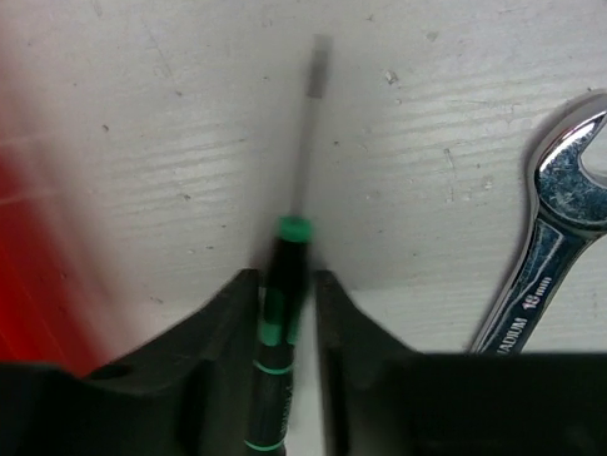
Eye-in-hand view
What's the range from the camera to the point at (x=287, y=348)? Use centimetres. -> It's 14.4 cm away.
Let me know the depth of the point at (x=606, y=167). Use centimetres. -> The camera is 12.2 cm from the point at (x=606, y=167).
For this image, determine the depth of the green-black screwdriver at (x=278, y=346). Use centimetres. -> The camera is 14.3 cm from the green-black screwdriver at (x=278, y=346).
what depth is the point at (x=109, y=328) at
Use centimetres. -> Approximately 16.3 cm.
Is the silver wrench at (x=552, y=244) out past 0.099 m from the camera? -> Yep.
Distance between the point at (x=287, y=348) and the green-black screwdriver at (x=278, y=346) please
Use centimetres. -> The distance is about 0.3 cm.
